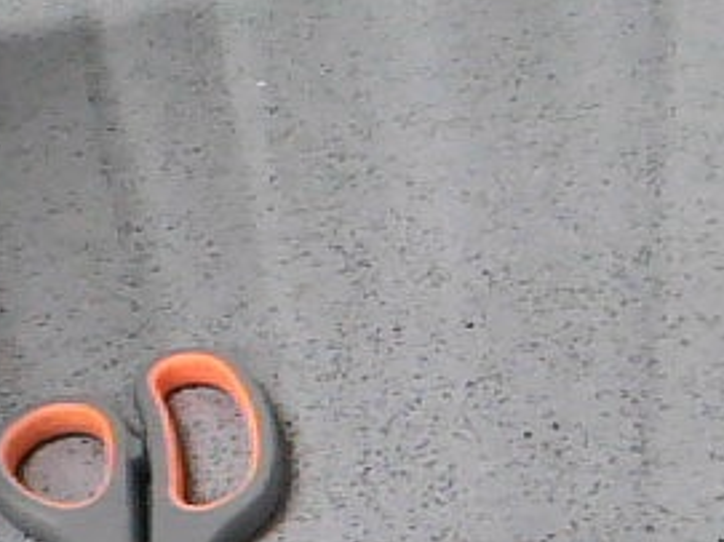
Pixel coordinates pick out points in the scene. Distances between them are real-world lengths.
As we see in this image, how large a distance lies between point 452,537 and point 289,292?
0.117 metres

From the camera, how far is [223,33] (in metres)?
0.568

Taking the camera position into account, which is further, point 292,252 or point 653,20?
point 653,20

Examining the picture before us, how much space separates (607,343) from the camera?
14.42 inches

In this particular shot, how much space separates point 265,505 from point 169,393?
0.063 m

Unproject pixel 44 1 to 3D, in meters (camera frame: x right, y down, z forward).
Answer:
(-0.152, -0.129, 0.622)

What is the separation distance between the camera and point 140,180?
47.0cm

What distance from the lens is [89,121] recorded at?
0.516 meters

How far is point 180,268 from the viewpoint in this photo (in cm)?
42.1

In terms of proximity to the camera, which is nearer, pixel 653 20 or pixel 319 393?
pixel 319 393

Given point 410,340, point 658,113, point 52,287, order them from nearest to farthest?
1. point 410,340
2. point 52,287
3. point 658,113

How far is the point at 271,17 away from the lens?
57.8 centimetres

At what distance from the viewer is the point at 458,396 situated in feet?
1.164

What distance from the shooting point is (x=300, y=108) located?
0.503 m

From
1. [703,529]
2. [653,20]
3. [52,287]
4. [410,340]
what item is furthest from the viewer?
[653,20]

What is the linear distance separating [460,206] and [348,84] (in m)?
0.105

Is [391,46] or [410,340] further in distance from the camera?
[391,46]

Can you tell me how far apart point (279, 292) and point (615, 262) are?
0.333 feet

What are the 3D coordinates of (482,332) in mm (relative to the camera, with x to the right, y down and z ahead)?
(34, 18, 377)

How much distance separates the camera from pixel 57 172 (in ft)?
1.585

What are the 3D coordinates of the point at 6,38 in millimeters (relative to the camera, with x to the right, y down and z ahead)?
(-162, -106, 592)

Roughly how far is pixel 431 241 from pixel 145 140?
138mm

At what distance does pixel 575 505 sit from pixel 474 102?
0.211 metres
